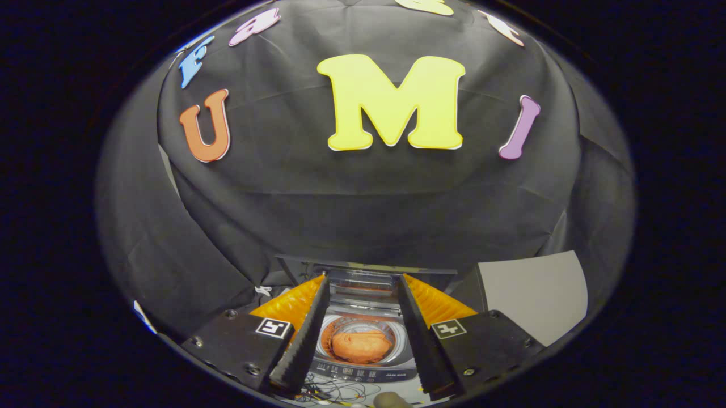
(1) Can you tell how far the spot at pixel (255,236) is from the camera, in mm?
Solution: 783 mm
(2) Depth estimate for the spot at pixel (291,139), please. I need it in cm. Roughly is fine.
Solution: 45 cm
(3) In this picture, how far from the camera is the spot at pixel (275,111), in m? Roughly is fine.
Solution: 0.39 m
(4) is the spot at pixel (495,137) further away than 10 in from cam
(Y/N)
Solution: Y
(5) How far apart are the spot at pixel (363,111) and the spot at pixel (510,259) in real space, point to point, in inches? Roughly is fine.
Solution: 42 in
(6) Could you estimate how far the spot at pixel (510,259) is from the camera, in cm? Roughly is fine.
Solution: 74 cm
